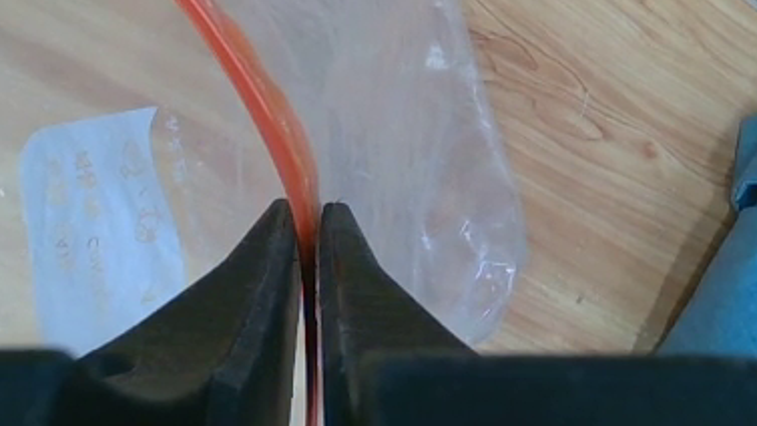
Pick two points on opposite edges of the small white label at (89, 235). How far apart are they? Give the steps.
True span ~ 5.8 cm
Edge pixels: (31, 246), (171, 220)
Span in the image = sqrt((171 - 31)**2 + (246 - 220)**2) = 142 px
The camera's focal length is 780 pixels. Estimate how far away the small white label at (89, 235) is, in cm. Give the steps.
Distance = focal length * true span / span in the image = 780 * 5.8 / 142 = 31.9 cm
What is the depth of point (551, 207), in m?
0.397
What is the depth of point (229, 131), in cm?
35.1
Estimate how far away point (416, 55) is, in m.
0.375
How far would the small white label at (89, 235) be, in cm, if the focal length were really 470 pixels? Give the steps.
Distance = focal length * true span / span in the image = 470 * 5.8 / 142 = 19.2 cm
